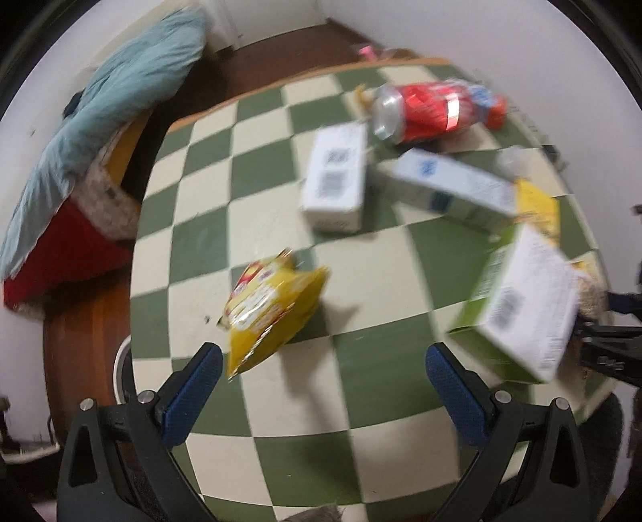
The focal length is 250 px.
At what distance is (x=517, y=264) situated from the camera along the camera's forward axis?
0.367ft

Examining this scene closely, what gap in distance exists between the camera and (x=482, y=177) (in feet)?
0.517

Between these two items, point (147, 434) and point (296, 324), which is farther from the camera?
point (296, 324)

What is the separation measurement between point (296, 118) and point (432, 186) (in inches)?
7.70

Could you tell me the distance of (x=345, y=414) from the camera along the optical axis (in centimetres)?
15.5

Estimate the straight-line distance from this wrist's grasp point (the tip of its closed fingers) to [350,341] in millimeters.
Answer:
47

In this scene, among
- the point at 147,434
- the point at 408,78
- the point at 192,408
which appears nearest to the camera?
the point at 147,434

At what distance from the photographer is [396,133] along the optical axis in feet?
0.621

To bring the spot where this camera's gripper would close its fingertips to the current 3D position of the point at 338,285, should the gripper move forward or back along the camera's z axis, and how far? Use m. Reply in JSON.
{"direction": "forward", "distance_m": 0.055}

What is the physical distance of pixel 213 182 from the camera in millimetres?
246

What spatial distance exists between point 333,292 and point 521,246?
138 mm

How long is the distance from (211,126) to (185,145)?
0.047 m

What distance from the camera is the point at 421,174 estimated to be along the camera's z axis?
167 mm

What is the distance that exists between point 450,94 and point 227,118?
0.967ft

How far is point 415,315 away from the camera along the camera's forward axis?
16.9 centimetres

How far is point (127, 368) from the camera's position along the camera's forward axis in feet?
1.259

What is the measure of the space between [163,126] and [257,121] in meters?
1.423

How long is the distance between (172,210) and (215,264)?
0.110 metres

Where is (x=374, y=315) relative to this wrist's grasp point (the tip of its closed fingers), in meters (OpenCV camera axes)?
(0.037, -0.003, 0.044)

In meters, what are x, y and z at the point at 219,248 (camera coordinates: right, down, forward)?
(-0.097, -0.023, 0.215)

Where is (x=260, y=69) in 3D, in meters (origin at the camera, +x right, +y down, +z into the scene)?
(-0.399, -1.286, 1.123)

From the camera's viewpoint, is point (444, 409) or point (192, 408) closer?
point (192, 408)

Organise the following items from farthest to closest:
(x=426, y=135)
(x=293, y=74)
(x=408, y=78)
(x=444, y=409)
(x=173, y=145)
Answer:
(x=293, y=74)
(x=173, y=145)
(x=408, y=78)
(x=426, y=135)
(x=444, y=409)

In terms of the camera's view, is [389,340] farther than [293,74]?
No

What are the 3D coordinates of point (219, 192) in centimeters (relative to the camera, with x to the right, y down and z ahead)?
(-11.2, -8.6, 23.9)

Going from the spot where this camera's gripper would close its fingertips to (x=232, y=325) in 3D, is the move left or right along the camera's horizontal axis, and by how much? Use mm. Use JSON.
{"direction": "left", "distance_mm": 50}

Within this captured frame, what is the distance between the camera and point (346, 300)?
18.1 cm
